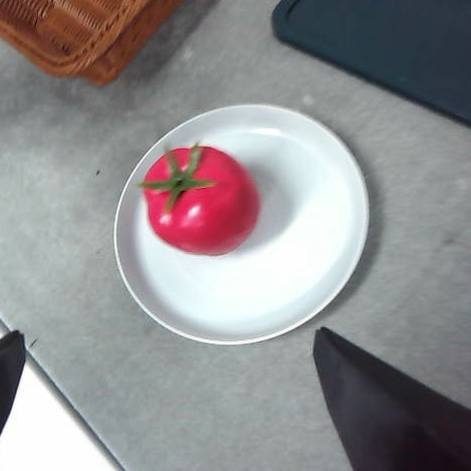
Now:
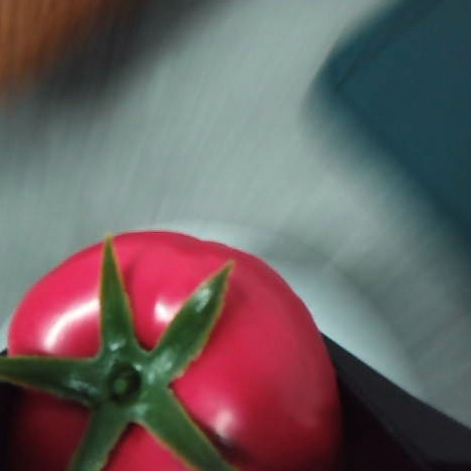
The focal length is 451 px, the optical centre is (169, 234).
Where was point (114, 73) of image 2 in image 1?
[163, 56]
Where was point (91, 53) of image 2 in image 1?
[149, 50]
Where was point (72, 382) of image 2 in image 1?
moved
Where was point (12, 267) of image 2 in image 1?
[126, 162]
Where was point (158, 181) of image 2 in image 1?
[194, 100]
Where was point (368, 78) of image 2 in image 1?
[297, 15]
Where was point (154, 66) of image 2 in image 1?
[182, 46]
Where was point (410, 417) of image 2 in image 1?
on the gripper
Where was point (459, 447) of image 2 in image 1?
on the gripper
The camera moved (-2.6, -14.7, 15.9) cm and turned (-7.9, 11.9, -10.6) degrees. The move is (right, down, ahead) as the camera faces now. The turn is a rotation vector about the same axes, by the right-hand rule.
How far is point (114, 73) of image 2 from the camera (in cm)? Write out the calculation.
Match in image 1: (163, 56)
Lens distortion: small
With the camera's turn undone = (163, 56) rotated by (7.9, -11.9, 10.6) degrees = (107, -31)
Shift in y = -31 - 73 = -104 px
Pixels from centre = -31 - 234 = -265 px
Depth = (focal length * move down - pixels from centre * move ahead) / shift = (451 * (-14.7) - (-265) * 15.9) / (-104) = (-6629.7 - (-4213.5)) / (-104) = -2416.2 / (-104) = 23.2 cm
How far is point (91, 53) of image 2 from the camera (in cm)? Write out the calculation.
Match in image 1: (149, 50)
Lens distortion: small
With the camera's turn undone = (149, 50) rotated by (7.9, -11.9, 10.6) degrees = (93, -43)
Shift in y = -43 - 53 = -96 px
Pixels from centre = -43 - 234 = -277 px
Depth = (focal length * move down - pixels from centre * move ahead) / shift = (451 * (-14.7) - (-277) * 15.9) / (-96) = (-6629.7 - (-4404.3)) / (-96) = -2225.4 / (-96) = 23.2 cm
